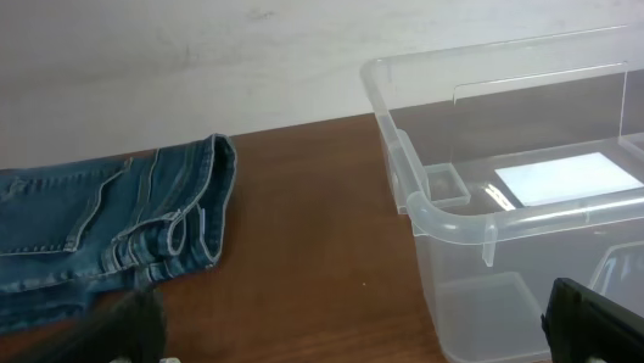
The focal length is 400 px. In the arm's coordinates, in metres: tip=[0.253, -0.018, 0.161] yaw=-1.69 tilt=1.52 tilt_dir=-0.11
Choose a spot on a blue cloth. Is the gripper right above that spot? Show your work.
Blue cloth: at (91, 227)
Where the gripper would land: below the picture
Gap right in the picture ~ -0.267 m
Gap up in the picture ~ 0.224 m
Picture right, in the arm's axes = (cos(yaw), sin(yaw)) = (cos(-1.69), sin(-1.69)) = (-0.119, -0.993)
Picture up, in the arm's axes = (-sin(yaw), cos(yaw)) = (0.993, -0.119)
Move = gap right * picture right + gap up * picture up = -0.267 * (-0.119, -0.993) + 0.224 * (0.993, -0.119) = (0.254, 0.238) m
Goal = tip + move = (0.253, -0.018) + (0.254, 0.238) = (0.507, 0.220) m
Length of the move = sqrt(0.254**2 + 0.238**2) = 0.348 m
Lined up (within 0.02 m)? 0.348 >= 0.02, so no
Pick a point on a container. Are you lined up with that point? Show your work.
Container: at (565, 148)
Where the gripper would land: below the picture
Gap right in the picture ~ 0.224 m
Gap up in the picture ~ 0.341 m
Picture right, in the arm's axes = (cos(yaw), sin(yaw)) = (cos(-1.69), sin(-1.69)) = (-0.119, -0.993)
Picture up, in the arm's axes = (-sin(yaw), cos(yaw)) = (0.993, -0.119)
Move = gap right * picture right + gap up * picture up = 0.224 * (-0.119, -0.993) + 0.341 * (0.993, -0.119) = (0.312, -0.263) m
Goal = tip + move = (0.253, -0.018) + (0.312, -0.263) = (0.565, -0.281) m
Length of the move = sqrt(0.312**2 + (-0.263)**2) = 0.408 m
Lined up (within 0.02 m)? 0.408 >= 0.02, so no
